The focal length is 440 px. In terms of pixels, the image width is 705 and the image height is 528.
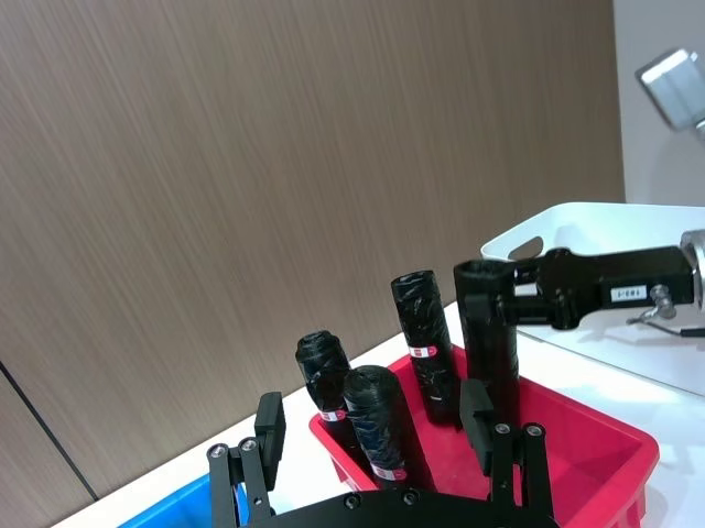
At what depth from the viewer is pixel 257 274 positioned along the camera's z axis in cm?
55.7

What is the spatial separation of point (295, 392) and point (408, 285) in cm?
27.9

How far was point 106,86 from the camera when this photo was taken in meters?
0.45

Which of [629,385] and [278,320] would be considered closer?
[629,385]

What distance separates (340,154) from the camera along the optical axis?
1.896 ft

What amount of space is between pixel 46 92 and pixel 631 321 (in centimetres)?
60.7

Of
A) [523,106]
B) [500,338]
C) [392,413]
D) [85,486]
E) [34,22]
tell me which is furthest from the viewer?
[523,106]

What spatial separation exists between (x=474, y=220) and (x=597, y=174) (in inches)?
12.06

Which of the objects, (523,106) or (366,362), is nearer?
(366,362)

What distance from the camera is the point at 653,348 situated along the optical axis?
414 millimetres

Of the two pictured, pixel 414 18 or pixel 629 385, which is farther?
pixel 414 18

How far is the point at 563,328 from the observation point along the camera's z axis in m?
0.29

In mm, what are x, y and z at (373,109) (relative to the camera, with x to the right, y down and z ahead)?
(27, -202, 587)

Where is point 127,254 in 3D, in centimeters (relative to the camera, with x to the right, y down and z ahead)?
(-25.6, -0.4, 48.6)

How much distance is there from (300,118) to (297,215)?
0.12m

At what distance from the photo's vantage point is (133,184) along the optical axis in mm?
476

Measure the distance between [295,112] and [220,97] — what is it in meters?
0.09

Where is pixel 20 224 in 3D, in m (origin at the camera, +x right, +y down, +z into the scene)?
(-0.340, -0.034, 0.437)

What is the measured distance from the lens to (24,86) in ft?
1.38

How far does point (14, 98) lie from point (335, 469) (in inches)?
18.97

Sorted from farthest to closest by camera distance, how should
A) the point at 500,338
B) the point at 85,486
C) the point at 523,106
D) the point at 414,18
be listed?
the point at 523,106 > the point at 414,18 > the point at 85,486 > the point at 500,338

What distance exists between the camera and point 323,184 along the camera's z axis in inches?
22.62

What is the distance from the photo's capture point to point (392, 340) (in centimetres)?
66.3
